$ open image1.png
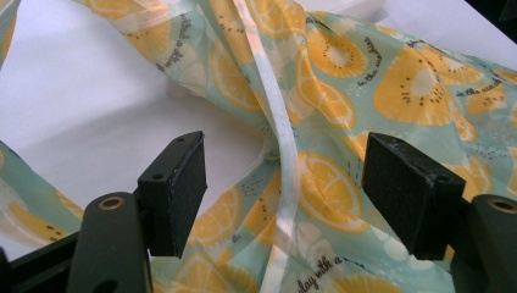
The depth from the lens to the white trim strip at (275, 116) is 12.2 centimeters.
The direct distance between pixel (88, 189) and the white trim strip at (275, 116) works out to 11.3 centimeters.
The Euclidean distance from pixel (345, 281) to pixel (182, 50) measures 13.8 centimeters.
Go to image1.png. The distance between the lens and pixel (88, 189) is 14.8 centimeters.
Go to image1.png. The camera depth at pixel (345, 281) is 10.7 centimeters.
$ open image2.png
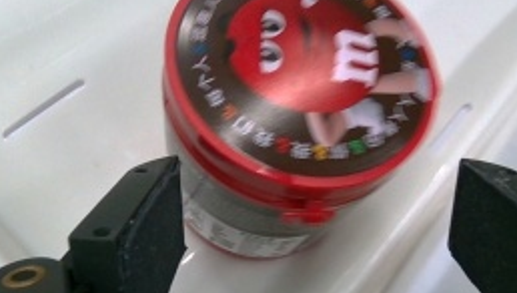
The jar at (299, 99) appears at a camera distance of 9.6 centimeters.
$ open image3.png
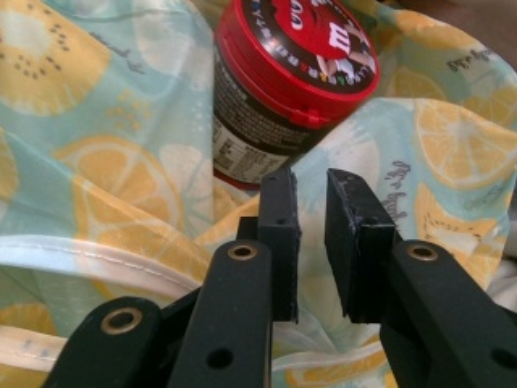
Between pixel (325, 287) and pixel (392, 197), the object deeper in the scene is pixel (392, 197).
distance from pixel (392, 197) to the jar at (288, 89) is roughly 5.5 centimeters
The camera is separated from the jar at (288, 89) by 11.9 centimeters.
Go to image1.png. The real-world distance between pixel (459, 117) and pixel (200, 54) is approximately 17.0 centimeters.
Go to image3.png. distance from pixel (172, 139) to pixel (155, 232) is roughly 4.5 centimeters
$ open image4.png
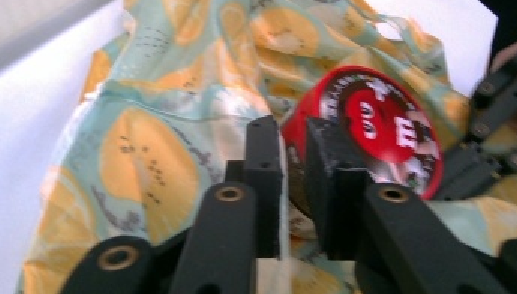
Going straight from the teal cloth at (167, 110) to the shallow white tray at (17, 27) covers 10.7 centimeters.
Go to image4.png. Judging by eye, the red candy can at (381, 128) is 13.1 centimeters from the camera.
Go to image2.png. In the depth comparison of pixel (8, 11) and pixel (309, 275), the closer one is pixel (309, 275).
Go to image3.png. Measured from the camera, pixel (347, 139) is 11.7 centimeters away.
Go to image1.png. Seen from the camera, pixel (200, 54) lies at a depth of 14.9 centimeters.
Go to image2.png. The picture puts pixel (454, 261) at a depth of 16.5 centimeters.
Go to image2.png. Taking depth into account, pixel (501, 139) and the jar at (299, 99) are 14.2 centimeters apart.
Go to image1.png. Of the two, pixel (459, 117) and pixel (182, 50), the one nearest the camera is pixel (182, 50).
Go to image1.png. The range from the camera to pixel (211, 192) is 16.9 centimeters.
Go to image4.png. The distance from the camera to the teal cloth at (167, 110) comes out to 12.0 centimeters.
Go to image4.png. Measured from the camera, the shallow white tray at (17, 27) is 16.0 centimeters away.
